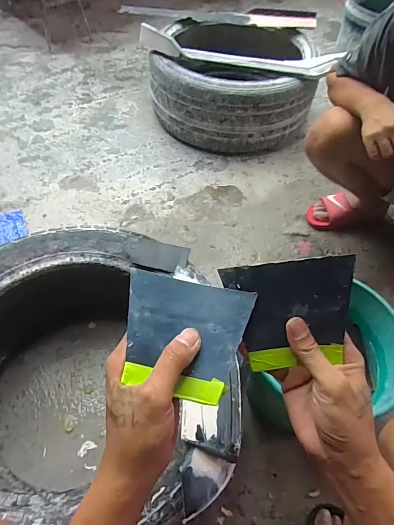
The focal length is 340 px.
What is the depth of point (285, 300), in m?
0.305
